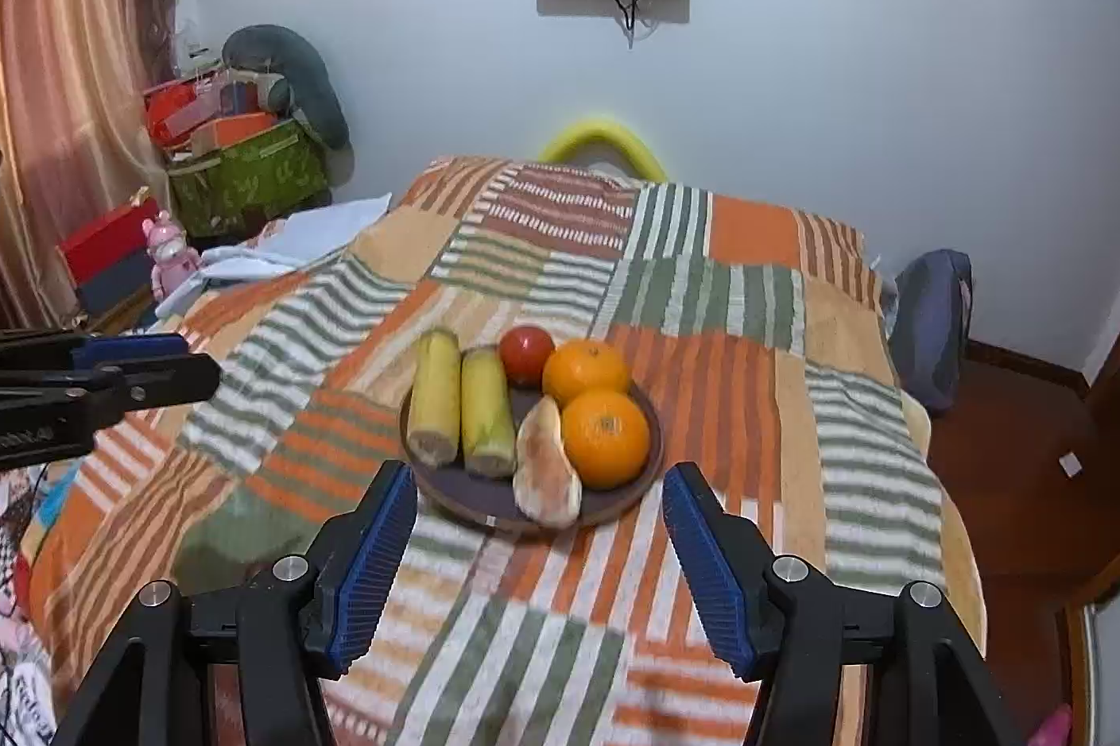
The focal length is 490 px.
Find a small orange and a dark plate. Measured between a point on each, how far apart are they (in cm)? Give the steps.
Small orange: at (601, 427), depth ≈ 30.7 cm
Dark plate: at (486, 501), depth ≈ 30.1 cm
Gap across the image ≈ 8.6 cm
Depth gap = 30.7 - 30.1 = 0.6 cm
Total distance = √(gap across the image² + depth gap²) = √(8.6² + 0.6²) = 8.6 cm
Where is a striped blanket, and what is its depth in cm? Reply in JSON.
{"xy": [561, 659], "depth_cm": 23.6}
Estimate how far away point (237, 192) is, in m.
1.268
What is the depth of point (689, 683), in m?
0.219
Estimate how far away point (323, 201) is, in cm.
170.3
